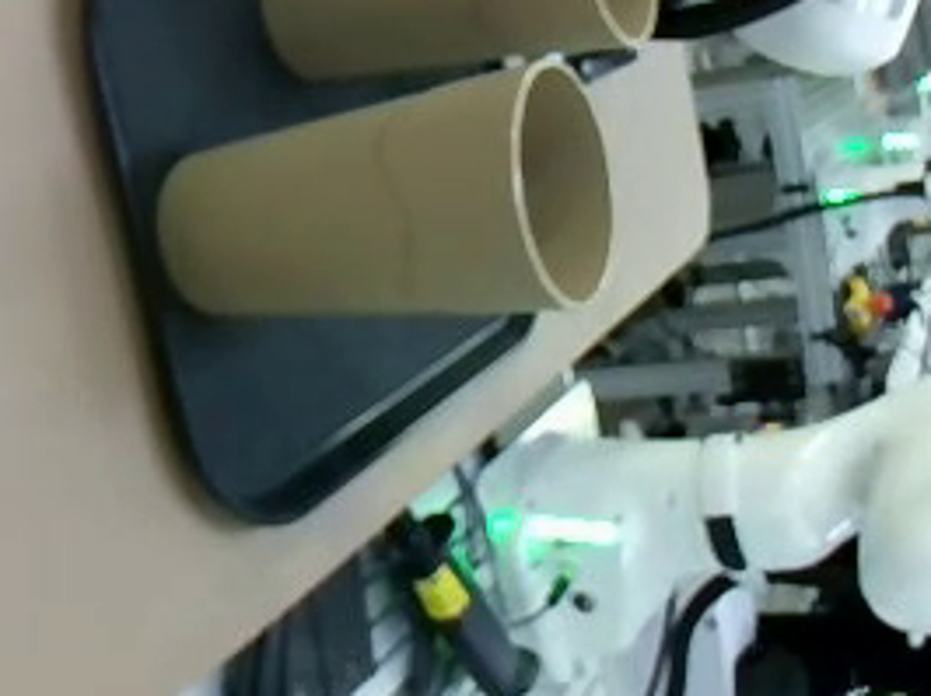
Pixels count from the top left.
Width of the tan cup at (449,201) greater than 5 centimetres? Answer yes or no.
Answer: yes
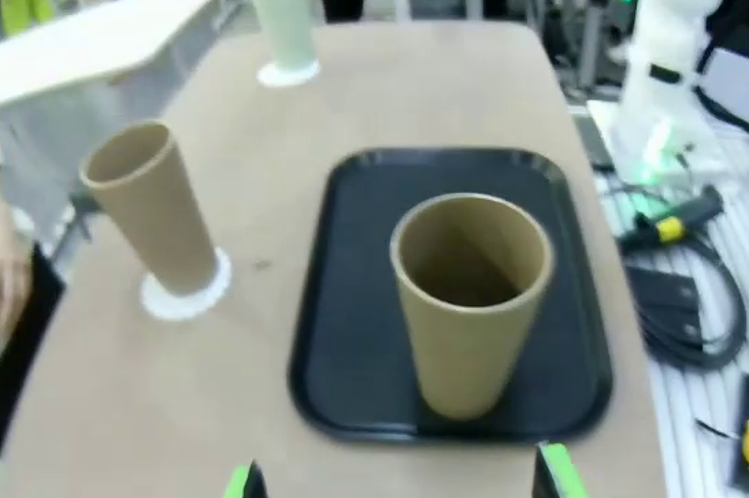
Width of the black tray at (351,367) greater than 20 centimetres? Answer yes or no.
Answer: yes
